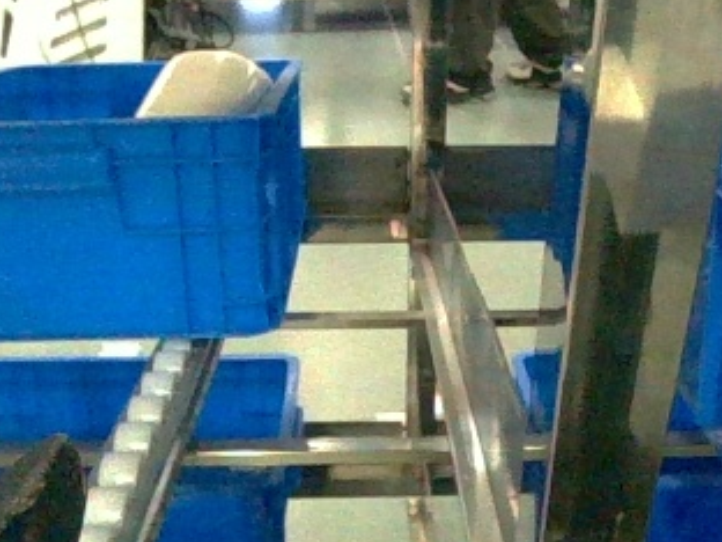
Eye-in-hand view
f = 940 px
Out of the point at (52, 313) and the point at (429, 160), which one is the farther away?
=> Looks like the point at (429, 160).
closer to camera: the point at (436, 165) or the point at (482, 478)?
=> The point at (482, 478) is closer to the camera.
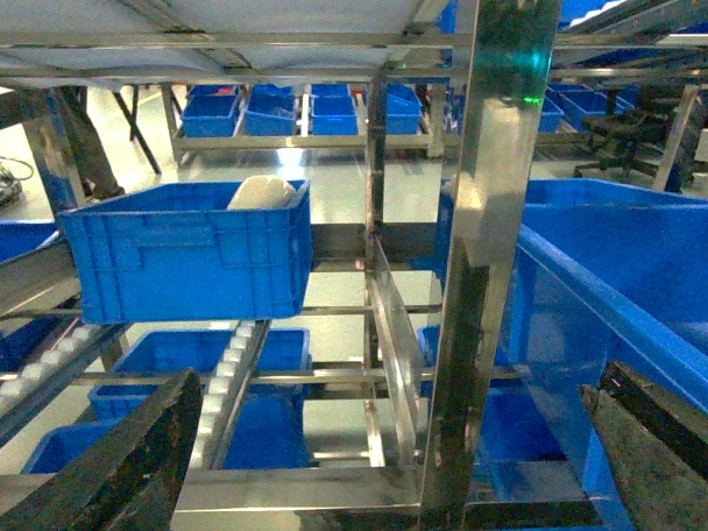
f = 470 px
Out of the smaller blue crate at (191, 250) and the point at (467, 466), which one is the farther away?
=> Looks like the smaller blue crate at (191, 250).
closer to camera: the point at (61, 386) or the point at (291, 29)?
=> The point at (291, 29) is closer to the camera.
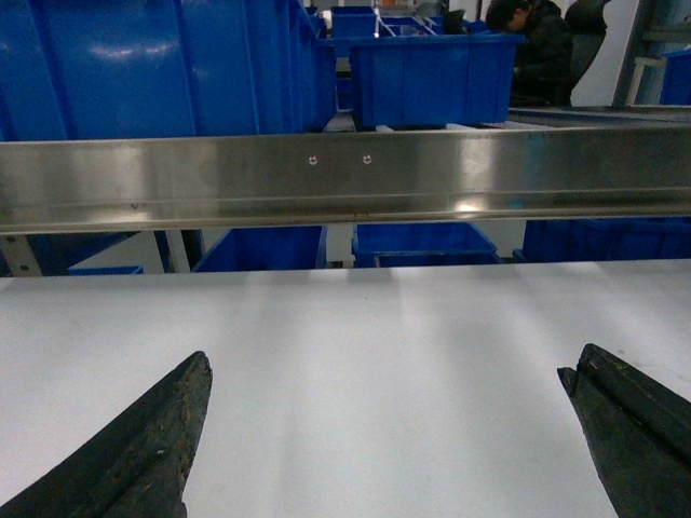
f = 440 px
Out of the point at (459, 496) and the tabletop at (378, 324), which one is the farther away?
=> Looks like the tabletop at (378, 324).
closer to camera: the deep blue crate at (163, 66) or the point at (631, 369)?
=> The point at (631, 369) is closer to the camera.
